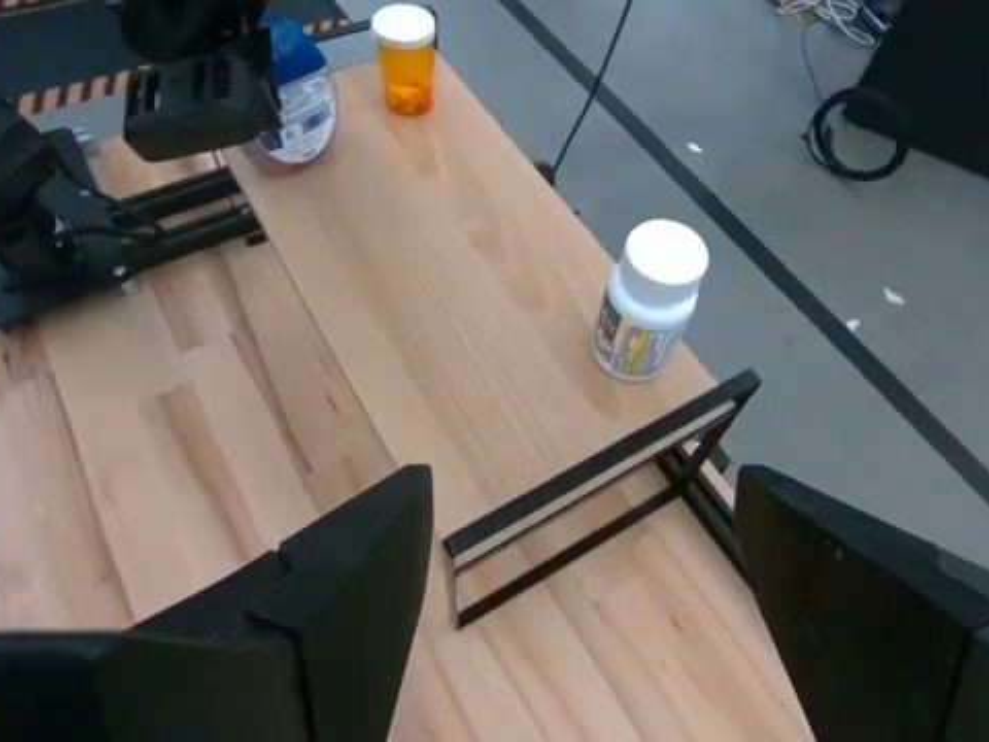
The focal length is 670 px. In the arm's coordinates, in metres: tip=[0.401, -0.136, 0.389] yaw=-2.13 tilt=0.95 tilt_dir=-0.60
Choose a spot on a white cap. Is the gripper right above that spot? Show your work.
White cap: at (664, 260)
Going straight down, the gripper lands at: (506, 739)
Error right in the image ≈ 0.067 m
Error up in the image ≈ 0.194 m
Image right, in the arm's axes = (cos(yaw), sin(yaw)) = (cos(-2.13), sin(-2.13)) = (-0.531, -0.848)
Image up, in the arm's axes = (-sin(yaw), cos(yaw)) = (0.848, -0.531)
Move = error right × image right + error up × image up = 0.067 × (-0.531, -0.848) + 0.194 × (0.848, -0.531) = (0.129, -0.160) m
Goal = tip + move = (0.401, -0.136) + (0.129, -0.160) = (0.530, -0.296) m
Distance to move = √(0.129² + (-0.160)²) = 0.206 m
Lined up (within 0.02 m)? 0.206 ≥ 0.02, so no
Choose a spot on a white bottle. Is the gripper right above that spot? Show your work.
White bottle: at (650, 299)
Going straight down, the gripper lands at: (506, 739)
Error right in the image ≈ 0.062 m
Error up in the image ≈ 0.183 m
Image right, in the arm's axes = (cos(yaw), sin(yaw)) = (cos(-2.13), sin(-2.13)) = (-0.531, -0.848)
Image up, in the arm's axes = (-sin(yaw), cos(yaw)) = (0.848, -0.531)
Move = error right × image right + error up × image up = 0.062 × (-0.531, -0.848) + 0.183 × (0.848, -0.531) = (0.122, -0.150) m
Goal = tip + move = (0.401, -0.136) + (0.122, -0.150) = (0.523, -0.286) m
Distance to move = √(0.122² + (-0.150)²) = 0.193 m
Lined up (within 0.02 m)? 0.193 ≥ 0.02, so no
